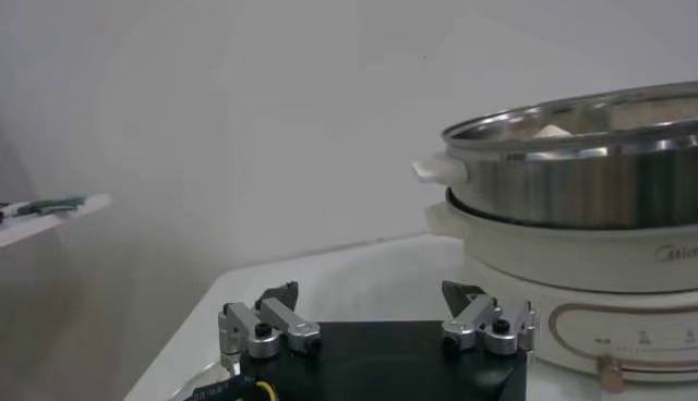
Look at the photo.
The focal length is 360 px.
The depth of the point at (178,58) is 61.6 cm.
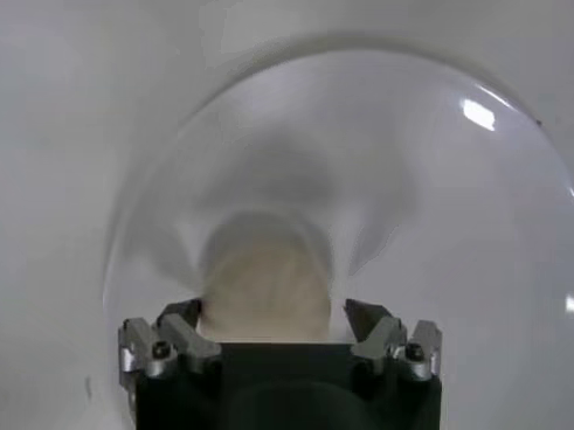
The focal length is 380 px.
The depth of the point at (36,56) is 22.3 cm.
